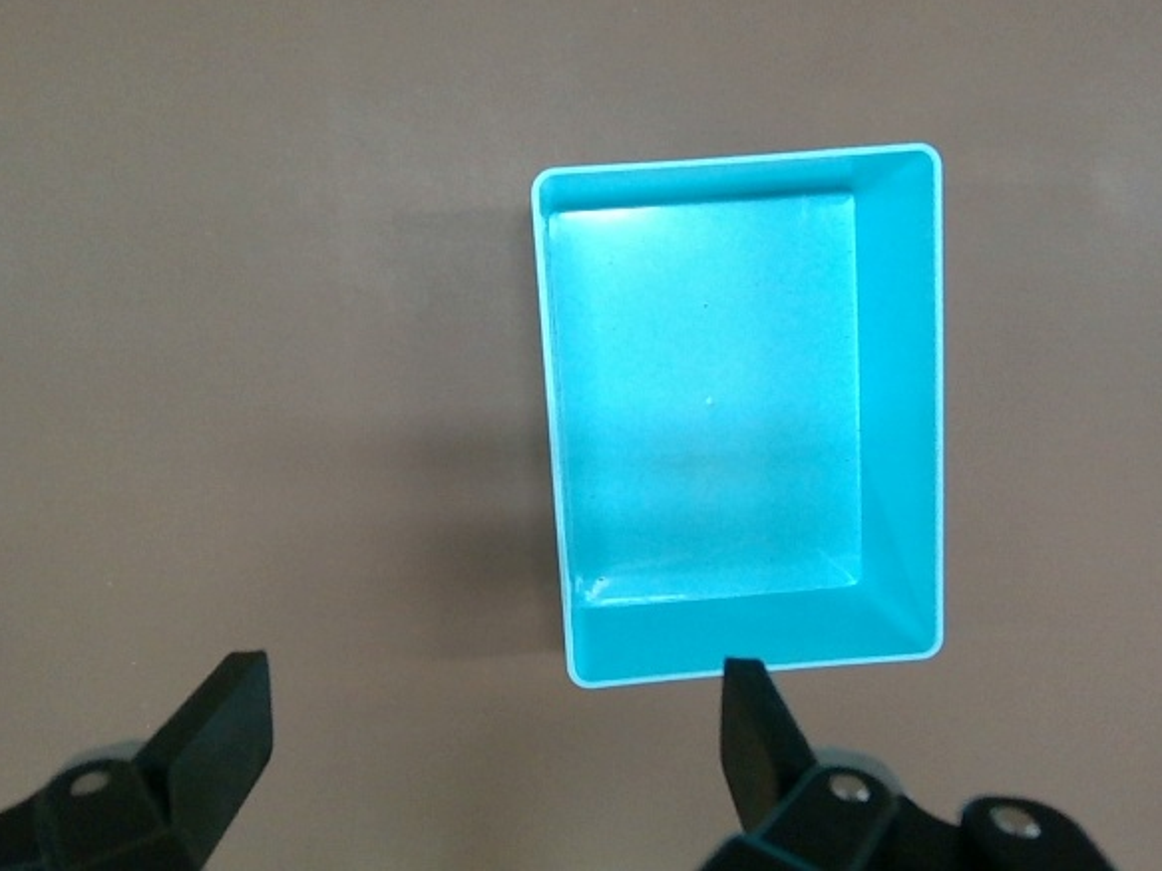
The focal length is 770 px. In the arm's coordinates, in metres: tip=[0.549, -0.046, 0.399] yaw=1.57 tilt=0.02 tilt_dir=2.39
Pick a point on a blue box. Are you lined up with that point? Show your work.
Blue box: pixel (741, 309)
Where the gripper would land: (525, 423)
Gap right in the picture ~ 0.158 m
Gap up in the picture ~ 0.081 m
Picture right, in the arm's axes = (cos(yaw), sin(yaw)) = (cos(1.57), sin(1.57)) = (0.001, 1.000)
Picture up, in the arm's axes = (-sin(yaw), cos(yaw)) = (-1.000, 0.001)
Move = gap right * picture right + gap up * picture up = 0.158 * (0.001, 1.000) + 0.081 * (-1.000, 0.001) = (-0.081, 0.158) m
Goal = tip + move = (0.549, -0.046) + (-0.081, 0.158) = (0.468, 0.112) m
Length of the move = sqrt((-0.081)**2 + 0.158**2) = 0.178 m
Lined up (within 0.02 m)? 0.178 >= 0.02, so no
